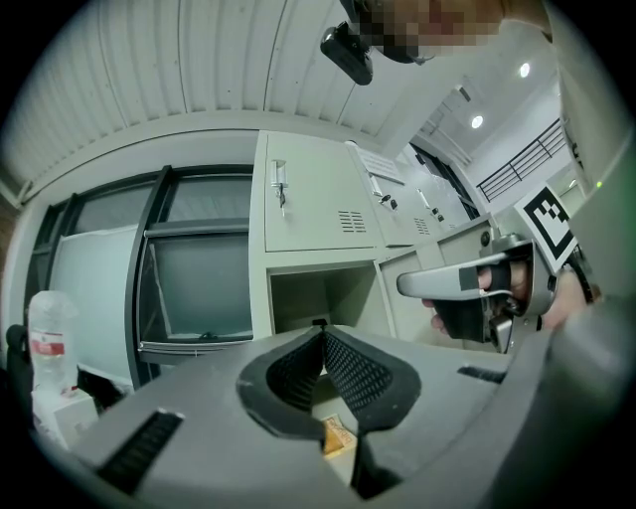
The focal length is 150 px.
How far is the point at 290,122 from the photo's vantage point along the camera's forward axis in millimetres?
1057

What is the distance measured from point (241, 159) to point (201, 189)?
0.476 m

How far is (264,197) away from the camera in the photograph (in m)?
0.315

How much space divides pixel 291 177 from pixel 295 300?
19.84 inches

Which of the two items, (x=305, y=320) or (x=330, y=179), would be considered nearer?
(x=330, y=179)

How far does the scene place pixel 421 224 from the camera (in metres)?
0.466

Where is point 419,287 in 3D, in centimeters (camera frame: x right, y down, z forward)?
(9.5, 3.2, 12.5)

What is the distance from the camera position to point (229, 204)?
1.181m

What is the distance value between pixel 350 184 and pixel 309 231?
0.215 m

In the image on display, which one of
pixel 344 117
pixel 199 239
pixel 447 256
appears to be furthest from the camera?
pixel 344 117

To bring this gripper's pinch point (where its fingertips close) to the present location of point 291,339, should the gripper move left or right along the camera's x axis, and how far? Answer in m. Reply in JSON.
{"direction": "left", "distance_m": 0.026}

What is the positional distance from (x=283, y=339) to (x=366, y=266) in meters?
0.359

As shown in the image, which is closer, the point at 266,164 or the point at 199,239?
the point at 266,164

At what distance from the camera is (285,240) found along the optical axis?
0.294 meters

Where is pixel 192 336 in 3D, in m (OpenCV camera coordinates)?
(-0.919, 0.598, 0.809)

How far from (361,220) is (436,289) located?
290 mm

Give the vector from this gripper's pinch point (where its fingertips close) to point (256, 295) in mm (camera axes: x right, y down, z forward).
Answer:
(-114, 18, 129)

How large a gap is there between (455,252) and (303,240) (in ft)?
0.977

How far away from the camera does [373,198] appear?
16.53 inches

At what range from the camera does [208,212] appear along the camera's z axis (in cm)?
109.5

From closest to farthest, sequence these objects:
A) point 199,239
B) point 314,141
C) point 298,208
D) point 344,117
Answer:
point 298,208 → point 314,141 → point 199,239 → point 344,117

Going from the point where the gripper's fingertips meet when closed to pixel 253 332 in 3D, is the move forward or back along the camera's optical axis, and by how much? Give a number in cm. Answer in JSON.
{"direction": "forward", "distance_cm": 10.6}

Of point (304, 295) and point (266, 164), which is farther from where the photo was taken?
point (304, 295)

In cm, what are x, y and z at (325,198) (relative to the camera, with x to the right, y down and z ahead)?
(1.5, -14.1, 36.6)

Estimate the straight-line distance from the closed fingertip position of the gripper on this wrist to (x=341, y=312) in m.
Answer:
0.492

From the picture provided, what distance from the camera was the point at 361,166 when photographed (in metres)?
0.468

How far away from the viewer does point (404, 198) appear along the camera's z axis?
1.599 feet
